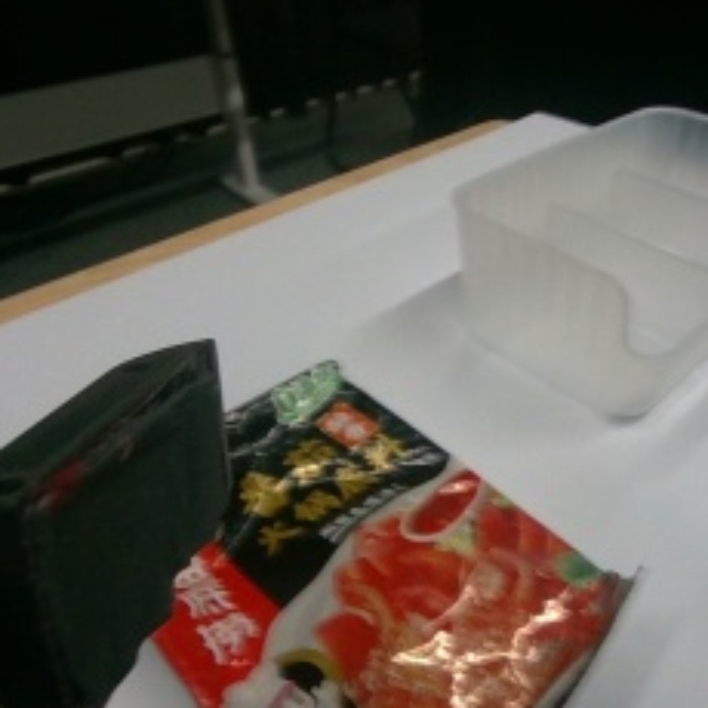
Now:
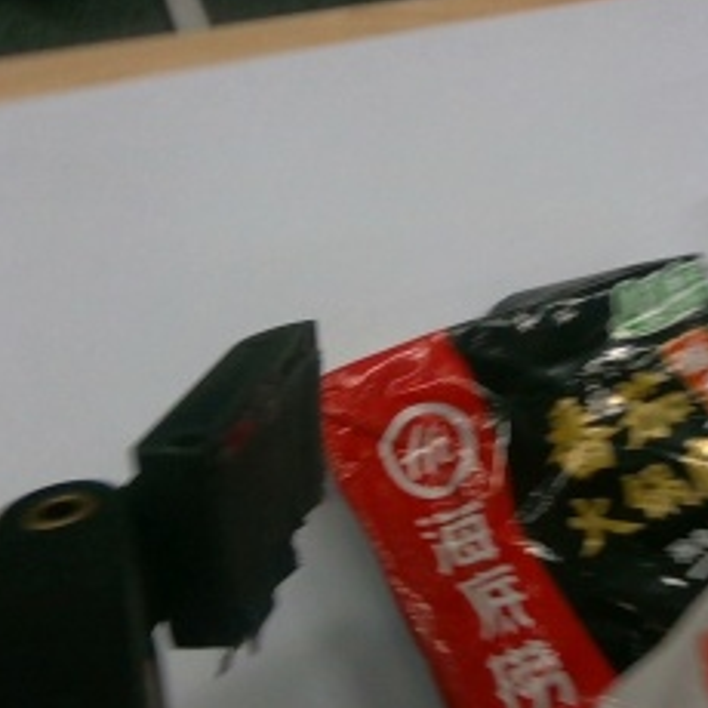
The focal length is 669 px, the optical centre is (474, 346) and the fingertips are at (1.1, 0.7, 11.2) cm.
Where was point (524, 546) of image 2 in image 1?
[228, 564]
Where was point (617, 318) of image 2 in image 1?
[281, 410]
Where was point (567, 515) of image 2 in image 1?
[257, 538]
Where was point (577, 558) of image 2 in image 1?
[264, 560]
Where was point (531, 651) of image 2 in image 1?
[229, 618]
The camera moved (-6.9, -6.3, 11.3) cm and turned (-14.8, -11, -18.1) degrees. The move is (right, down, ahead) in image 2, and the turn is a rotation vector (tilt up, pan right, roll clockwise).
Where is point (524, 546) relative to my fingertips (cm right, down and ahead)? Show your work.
In image 1: (228, 564)
Lens distortion: small
Corrected for the turn = (228, 564) rotated by (14.8, 11, 18.1) degrees = (346, 320)
Parallax in y = 320 − 546 = -226 px
Pixels from centre = 320 − 346 = -26 px
Depth = (focal length × move down − pixels from centre × move ahead) ÷ parallax = (669 × (-6.3) − (-26) × 11.3) ÷ (-226) = (-4214.7 − (-293.8)) ÷ (-226) = -3920.9 ÷ (-226) = 17.3 cm
Right of the camera = (x − centre x) × depth ÷ focal length = (524 − 474) × 17.3 ÷ 669 = 1.3 cm
Down from the camera = (y − centre y) × depth ÷ focal length = (546 − 346) × 17.3 ÷ 669 = 5.2 cm
From the fingertips = (right, down, depth) − fingertips = (1.3, 5.2, 17.3) − (1.1, 0.7, 11.2) = (0.2, 4.5, 6.1) cm
If I closed now, would that point be between the fingertips? no
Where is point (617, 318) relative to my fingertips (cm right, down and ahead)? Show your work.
In image 1: (281, 410)
Lens distortion: small
Corrected for the turn = (281, 410) rotated by (14.8, 11, 18.1) degrees = (428, 197)
Parallax in x = 428 − 617 = -189 px
Pixels from centre = 428 − 474 = -46 px
Depth = (focal length × move right − pixels from centre × move ahead) ÷ parallax = (669 × (-6.9) − (-46) × 11.3) ÷ (-189) = (-4616.1 − (-519.8)) ÷ (-189) = -4096.3 ÷ (-189) = 21.7 cm
Right of the camera = (x − centre x) × depth ÷ focal length = (617 − 474) × 21.7 ÷ 669 = 4.6 cm
Down from the camera = (y − centre y) × depth ÷ focal length = (318 − 346) × 21.7 ÷ 669 = -0.9 cm
From the fingertips = (right, down, depth) − fingertips = (4.6, -0.9, 21.7) − (1.1, 0.7, 11.2) = (3.5, -1.6, 10.5) cm
If I closed now, would that point be between the fingertips? no
